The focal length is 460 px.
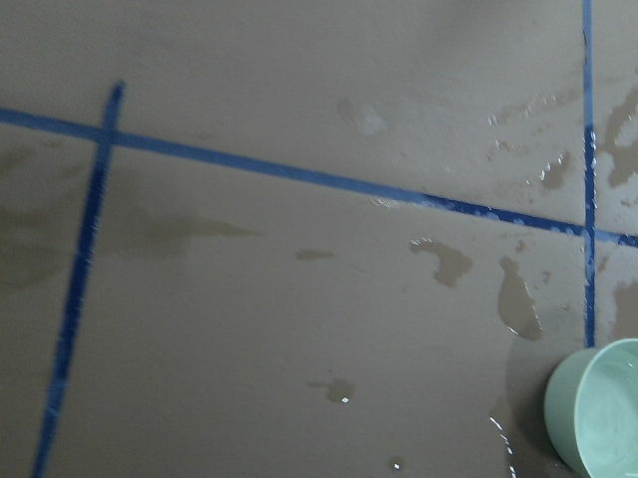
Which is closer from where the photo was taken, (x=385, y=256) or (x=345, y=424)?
(x=345, y=424)

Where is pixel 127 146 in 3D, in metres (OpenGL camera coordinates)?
(-0.139, 0.068, -0.334)

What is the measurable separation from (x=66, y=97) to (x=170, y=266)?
14.1cm

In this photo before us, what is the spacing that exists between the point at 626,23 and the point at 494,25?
160 millimetres

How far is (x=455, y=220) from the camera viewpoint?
39.0cm

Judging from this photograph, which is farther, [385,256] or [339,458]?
[385,256]

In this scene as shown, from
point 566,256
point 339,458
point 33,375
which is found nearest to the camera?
point 33,375

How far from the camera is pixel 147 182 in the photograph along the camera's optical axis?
33.5cm

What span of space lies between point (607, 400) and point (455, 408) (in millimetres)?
138

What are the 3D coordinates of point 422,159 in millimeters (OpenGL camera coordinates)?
(87, 69, -392)

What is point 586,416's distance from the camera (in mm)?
380

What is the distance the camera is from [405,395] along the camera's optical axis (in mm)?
355

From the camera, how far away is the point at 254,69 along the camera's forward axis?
36.7cm

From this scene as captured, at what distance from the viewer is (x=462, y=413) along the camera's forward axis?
36.4 cm

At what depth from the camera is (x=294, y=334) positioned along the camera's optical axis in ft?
1.125

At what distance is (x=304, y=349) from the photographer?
0.343 m

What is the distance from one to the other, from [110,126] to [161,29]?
0.087 m
